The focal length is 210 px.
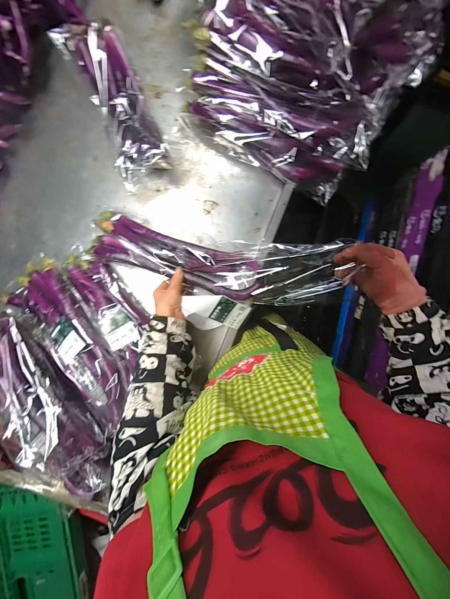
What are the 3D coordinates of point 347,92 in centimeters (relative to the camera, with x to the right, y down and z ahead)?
(21.6, -36.7, 37.3)

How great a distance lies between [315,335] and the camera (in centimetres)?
93.9

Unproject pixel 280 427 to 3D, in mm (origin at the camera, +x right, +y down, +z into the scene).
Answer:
(55, 125, 207)

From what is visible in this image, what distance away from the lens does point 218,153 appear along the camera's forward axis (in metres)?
0.497

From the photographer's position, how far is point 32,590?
56.4 centimetres

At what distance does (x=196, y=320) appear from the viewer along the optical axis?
0.479 meters

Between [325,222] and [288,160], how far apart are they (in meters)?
0.318

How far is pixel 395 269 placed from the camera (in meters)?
0.329

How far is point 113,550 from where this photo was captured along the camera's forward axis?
21.5 centimetres

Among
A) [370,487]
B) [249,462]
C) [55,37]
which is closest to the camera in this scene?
[370,487]

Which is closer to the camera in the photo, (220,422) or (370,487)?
(370,487)

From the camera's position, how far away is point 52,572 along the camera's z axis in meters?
0.559

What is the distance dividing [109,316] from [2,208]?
0.386 metres

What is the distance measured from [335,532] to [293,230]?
97.6 centimetres

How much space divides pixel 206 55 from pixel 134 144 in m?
0.222

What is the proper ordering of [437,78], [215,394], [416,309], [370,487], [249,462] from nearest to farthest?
[370,487] → [249,462] → [215,394] → [416,309] → [437,78]

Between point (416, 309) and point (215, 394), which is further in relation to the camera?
point (416, 309)

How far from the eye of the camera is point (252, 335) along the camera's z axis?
0.485 m

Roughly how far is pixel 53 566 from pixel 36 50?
4.290 ft

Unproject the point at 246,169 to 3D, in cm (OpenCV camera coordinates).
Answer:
(5.2, -31.1, 50.4)

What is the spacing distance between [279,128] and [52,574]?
4.055 feet

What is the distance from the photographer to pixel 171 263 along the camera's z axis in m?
0.460

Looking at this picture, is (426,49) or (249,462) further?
(426,49)
